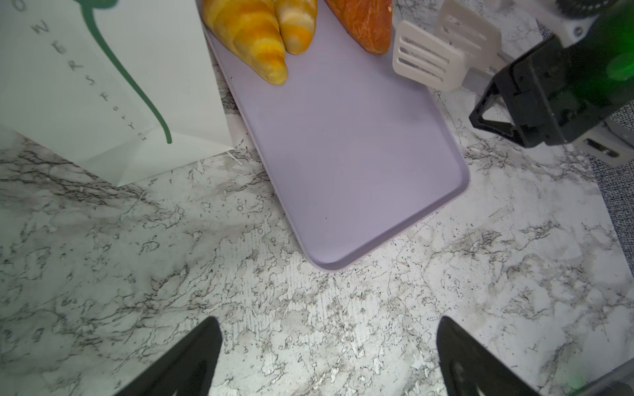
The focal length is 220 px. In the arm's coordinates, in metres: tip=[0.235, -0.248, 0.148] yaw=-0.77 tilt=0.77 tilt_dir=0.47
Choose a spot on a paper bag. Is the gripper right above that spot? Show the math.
Paper bag: at (109, 88)
Where the gripper would land: (282, 292)
Offset right in the image ≈ -0.117 m
Offset up in the image ≈ 0.119 m
Image right, in the arm's axes = (cos(yaw), sin(yaw)) = (cos(-0.77), sin(-0.77)) = (0.718, -0.696)
Image up, in the arm's axes = (-sin(yaw), cos(yaw)) = (0.696, 0.718)
Move = offset right · image right + offset up · image up = -0.117 · (0.718, -0.696) + 0.119 · (0.696, 0.718) = (-0.001, 0.167) m
New position = tip + move = (0.235, -0.248) + (-0.001, 0.167) = (0.234, -0.081) m
Length of the move = √((-0.001)² + 0.167²) = 0.167 m
Lined up (within 0.02 m)? 0.167 ≥ 0.02, so no
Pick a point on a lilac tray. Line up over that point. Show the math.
Lilac tray: at (364, 161)
Where the gripper would land: (282, 292)
Offset right in the image ≈ 0.098 m
Offset up in the image ≈ 0.146 m
Image right, in the arm's axes = (cos(yaw), sin(yaw)) = (cos(-0.77), sin(-0.77)) = (0.718, -0.696)
Image up, in the arm's axes = (-sin(yaw), cos(yaw)) = (0.696, 0.718)
Move = offset right · image right + offset up · image up = 0.098 · (0.718, -0.696) + 0.146 · (0.696, 0.718) = (0.172, 0.037) m
New position = tip + move = (0.235, -0.248) + (0.172, 0.037) = (0.407, -0.211) m
Length of the move = √(0.172² + 0.037²) = 0.176 m
Lined up already (within 0.02 m)? 0.176 ≥ 0.02, so no
